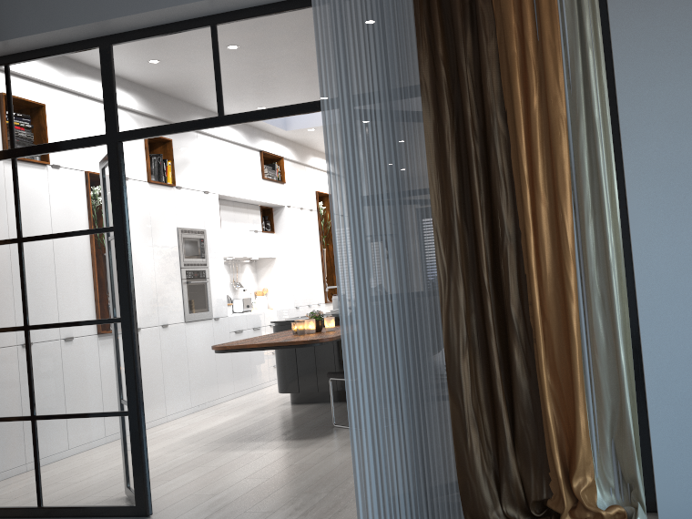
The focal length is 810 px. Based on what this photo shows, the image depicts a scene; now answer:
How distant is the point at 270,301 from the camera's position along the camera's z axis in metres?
11.5

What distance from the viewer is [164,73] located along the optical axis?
4.52 meters

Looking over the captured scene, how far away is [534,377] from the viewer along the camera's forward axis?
139 inches

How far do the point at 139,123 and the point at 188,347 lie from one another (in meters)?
4.40

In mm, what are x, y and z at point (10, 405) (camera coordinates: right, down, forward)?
(-1961, 856, 4841)

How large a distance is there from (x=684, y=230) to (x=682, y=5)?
98cm

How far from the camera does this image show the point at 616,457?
3.47 m

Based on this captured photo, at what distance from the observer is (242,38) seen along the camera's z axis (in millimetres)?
4368

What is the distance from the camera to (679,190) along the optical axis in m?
3.44

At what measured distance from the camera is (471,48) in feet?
12.0

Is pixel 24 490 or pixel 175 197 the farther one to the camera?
pixel 175 197

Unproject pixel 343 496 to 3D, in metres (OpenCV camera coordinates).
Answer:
(-0.01, 1.33, 4.54)

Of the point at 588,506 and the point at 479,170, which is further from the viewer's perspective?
the point at 479,170

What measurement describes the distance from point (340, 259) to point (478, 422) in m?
1.01

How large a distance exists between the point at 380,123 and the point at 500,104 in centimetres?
58

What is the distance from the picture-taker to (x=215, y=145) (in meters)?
9.61

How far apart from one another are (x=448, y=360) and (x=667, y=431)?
100 centimetres

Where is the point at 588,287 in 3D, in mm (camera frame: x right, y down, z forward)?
(1064, 122, 3487)

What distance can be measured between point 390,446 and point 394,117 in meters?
1.56

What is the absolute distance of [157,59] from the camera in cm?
454

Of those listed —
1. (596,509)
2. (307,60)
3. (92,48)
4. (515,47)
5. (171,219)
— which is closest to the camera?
(596,509)

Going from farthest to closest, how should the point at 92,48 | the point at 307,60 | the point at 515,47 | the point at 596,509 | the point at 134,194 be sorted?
the point at 134,194
the point at 92,48
the point at 307,60
the point at 515,47
the point at 596,509

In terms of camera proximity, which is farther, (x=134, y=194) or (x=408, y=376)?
(x=134, y=194)
